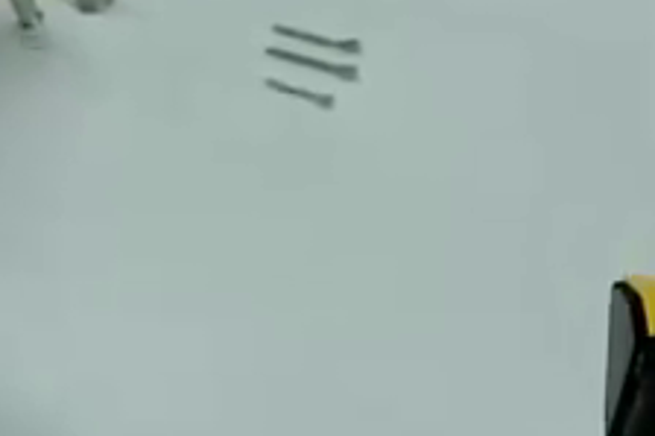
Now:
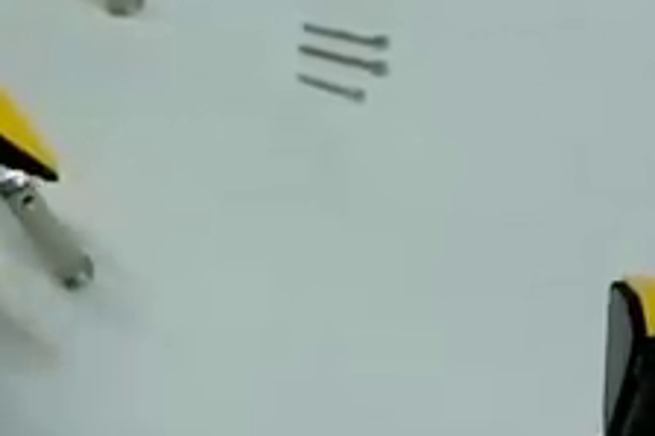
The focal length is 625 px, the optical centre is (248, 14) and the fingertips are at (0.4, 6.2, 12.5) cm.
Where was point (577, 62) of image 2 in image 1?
[557, 68]
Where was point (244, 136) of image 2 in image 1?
[211, 141]
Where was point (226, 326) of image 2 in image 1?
[195, 336]
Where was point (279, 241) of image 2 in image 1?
[246, 251]
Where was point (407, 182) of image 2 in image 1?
[377, 192]
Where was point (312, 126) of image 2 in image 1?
[282, 131]
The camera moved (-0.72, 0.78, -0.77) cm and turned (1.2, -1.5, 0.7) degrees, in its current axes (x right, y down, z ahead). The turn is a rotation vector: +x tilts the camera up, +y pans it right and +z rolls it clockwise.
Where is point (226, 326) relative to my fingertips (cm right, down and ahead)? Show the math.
In image 1: (195, 336)
Lens distortion: too large to triangulate
Depth ≈ 21.9 cm
Right of the camera ≈ -0.8 cm
Down from the camera ≈ 12.0 cm
From the fingertips = (right, down, depth) − fingertips = (-0.8, 12.0, 21.9) − (0.4, 6.2, 12.5) = (-1.2, 5.8, 9.4) cm
Is that point where the fingertips would close? no
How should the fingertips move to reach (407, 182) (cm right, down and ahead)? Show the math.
In image 1: (377, 192)
Lens distortion: small
With the camera's turn undone = (377, 192) rotated by (-1.2, 1.5, -0.7) degrees = (397, 206)
Disparity in y = 206 − 182 = 24 px
Pixels from centre = 206 − 14 = 192 px
Depth = (focal length × move down − pixels from centre × move ahead) / disparity = (625 × 0.78 − 192 × (-0.77)) / 24 = (487.5 − (-147.84)) / 24 = 635.34 / 24 = 26.5 cm
Right of the camera ≈ 7.1 cm
Down from the camera ≈ 7.5 cm
From the fingertips = (right, down, depth) − fingertips = (7.1, 7.5, 26.5) − (0.4, 6.2, 12.5) = (6.7, 1.3, 14.0) cm
Is that point where the fingertips would close? no
